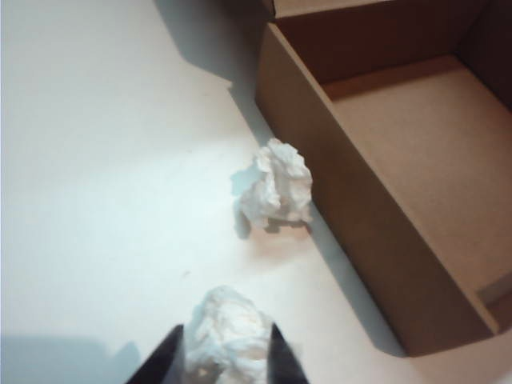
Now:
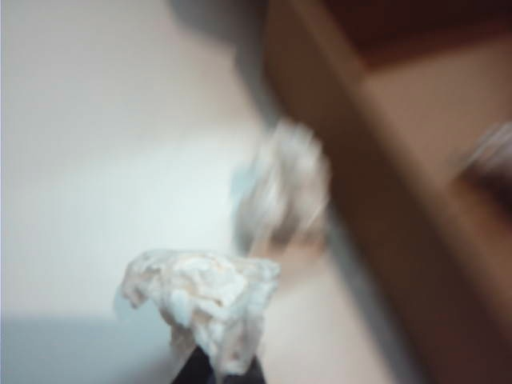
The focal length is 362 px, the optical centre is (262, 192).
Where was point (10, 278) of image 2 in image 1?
[54, 255]
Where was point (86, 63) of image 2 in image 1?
[107, 78]
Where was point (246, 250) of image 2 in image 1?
[246, 235]
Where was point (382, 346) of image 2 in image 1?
[353, 309]
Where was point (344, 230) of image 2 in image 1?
[324, 220]
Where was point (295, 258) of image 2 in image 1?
[286, 241]
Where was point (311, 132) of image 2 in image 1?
[299, 140]
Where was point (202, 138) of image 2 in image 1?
[208, 144]
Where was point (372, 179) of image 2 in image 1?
[346, 177]
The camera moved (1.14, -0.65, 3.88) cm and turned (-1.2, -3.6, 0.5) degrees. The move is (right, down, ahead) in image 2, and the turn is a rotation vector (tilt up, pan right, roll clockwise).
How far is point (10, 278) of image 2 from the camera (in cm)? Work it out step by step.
In image 1: (54, 255)
Lens distortion: small
Corrected for the turn = (54, 255) rotated by (1.2, 3.6, -0.5) degrees = (84, 247)
Shift in x = 84 − 10 = 74 px
Pixels from centre = 84 − 262 = -178 px
Depth = (focal length × move right − pixels from centre × move ahead) / shift = (362 × 1.14 − (-178) × 3.88) / 74 = (412.68 − (-690.64)) / 74 = 1103.32 / 74 = 14.9 cm
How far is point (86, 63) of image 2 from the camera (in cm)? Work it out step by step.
In image 1: (107, 78)
Lens distortion: small
Corrected for the turn = (107, 78) rotated by (1.2, 3.6, -0.5) degrees = (131, 74)
Shift in x = 131 − 86 = 45 px
Pixels from centre = 131 − 262 = -131 px
Depth = (focal length × move right − pixels from centre × move ahead) / shift = (362 × 1.14 − (-131) × 3.88) / 45 = (412.68 − (-508.28)) / 45 = 920.96 / 45 = 20.5 cm
